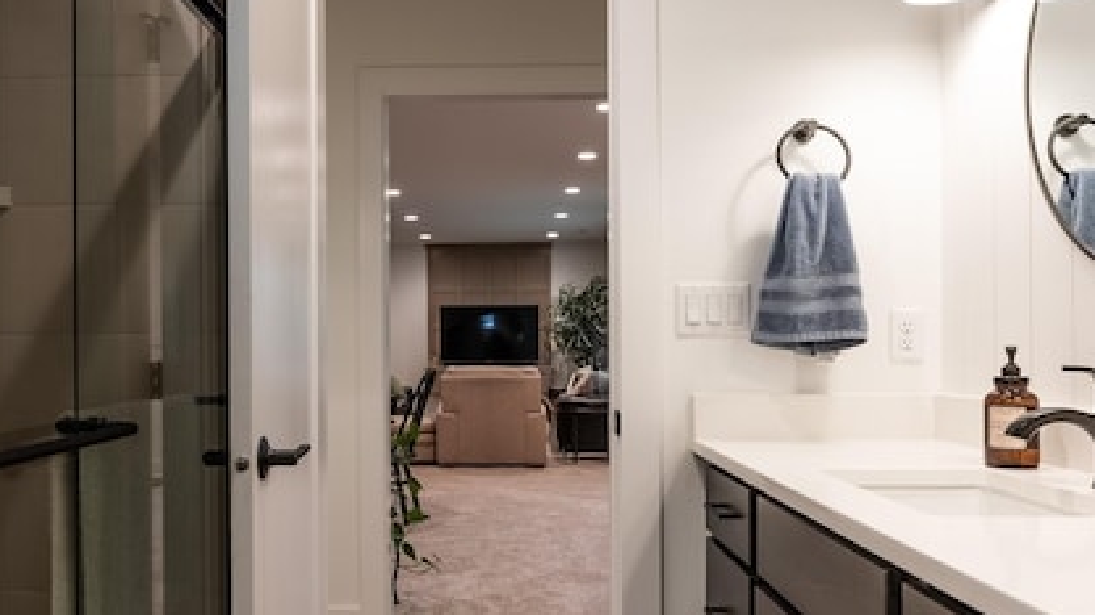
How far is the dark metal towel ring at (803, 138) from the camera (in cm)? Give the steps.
Endpoints: (772, 153), (853, 153)
Actual span ≈ 18.8 cm
Span in pixels = 853 − 772 = 81 px
Focal length ≈ 860 px
Distance from the camera = focal length × actual span ÷ span in pixels = 860 × 18.8 ÷ 81 = 199.6 cm
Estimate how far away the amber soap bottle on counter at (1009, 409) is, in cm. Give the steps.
Endpoints: (1010, 344), (1012, 469)
Actual span ≈ 22.9 cm
Span in pixels = √((1012 − 1010)² + (469 − 344)²) = 125 px
Distance from the camera = focal length × actual span ÷ span in pixels = 860 × 22.9 ÷ 125 = 157.6 cm
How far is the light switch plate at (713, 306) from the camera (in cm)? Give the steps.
Endpoints: (675, 309), (750, 309)
Actual span ≈ 17.7 cm
Span in pixels = 750 − 675 = 75 px
Distance from the camera = focal length × actual span ÷ span in pixels = 860 × 17.7 ÷ 75 = 203.0 cm
